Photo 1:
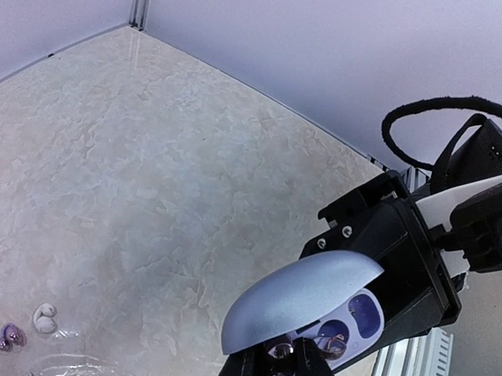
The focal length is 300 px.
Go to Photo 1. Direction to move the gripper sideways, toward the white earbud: left.
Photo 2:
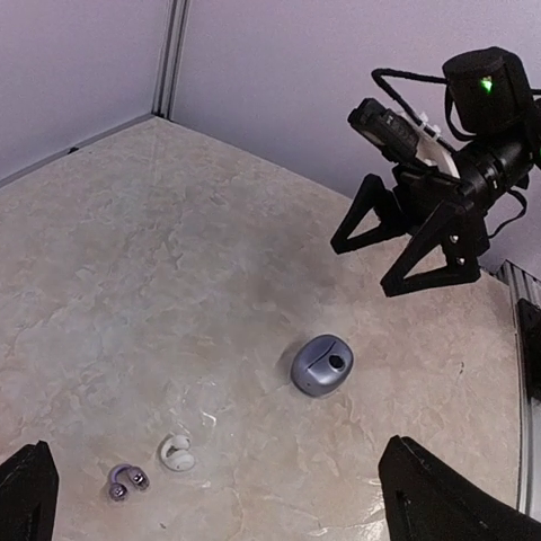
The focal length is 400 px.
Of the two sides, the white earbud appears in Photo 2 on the left.
